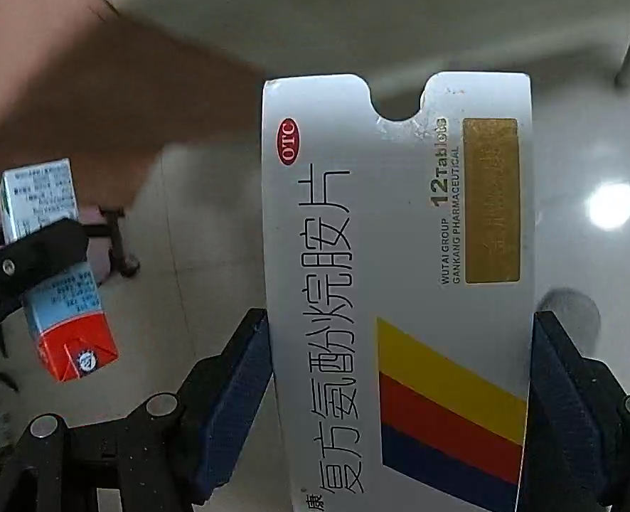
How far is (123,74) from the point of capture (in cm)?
24.0

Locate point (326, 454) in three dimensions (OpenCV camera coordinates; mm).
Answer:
(1, 55, 113)

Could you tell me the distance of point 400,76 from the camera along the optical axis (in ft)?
1.039

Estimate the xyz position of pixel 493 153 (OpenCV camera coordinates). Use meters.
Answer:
(0.043, -0.025, 0.099)

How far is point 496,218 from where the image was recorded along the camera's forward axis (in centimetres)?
9.9

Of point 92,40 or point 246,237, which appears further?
point 246,237

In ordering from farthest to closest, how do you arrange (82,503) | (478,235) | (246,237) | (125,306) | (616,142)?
(125,306), (246,237), (616,142), (478,235), (82,503)

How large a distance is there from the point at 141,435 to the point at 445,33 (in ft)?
0.884

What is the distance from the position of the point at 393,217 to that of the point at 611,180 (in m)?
0.724

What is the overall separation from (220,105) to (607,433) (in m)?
0.328

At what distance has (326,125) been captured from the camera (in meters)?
0.111

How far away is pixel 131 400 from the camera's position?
52.20 inches

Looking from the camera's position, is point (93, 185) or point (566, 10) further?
point (93, 185)

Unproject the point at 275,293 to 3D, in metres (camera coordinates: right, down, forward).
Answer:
(-0.010, 0.010, 0.113)

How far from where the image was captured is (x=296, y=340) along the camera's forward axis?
4.41 inches

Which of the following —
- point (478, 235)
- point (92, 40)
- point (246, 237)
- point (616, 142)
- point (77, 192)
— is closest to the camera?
point (478, 235)

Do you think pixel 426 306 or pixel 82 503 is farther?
pixel 426 306

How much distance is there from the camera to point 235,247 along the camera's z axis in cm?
102.8

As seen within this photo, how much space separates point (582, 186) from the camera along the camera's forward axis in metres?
0.654

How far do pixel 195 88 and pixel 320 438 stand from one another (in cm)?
25.1

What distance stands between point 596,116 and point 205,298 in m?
0.965

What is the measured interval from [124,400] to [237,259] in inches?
29.59

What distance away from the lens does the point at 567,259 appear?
2.236ft
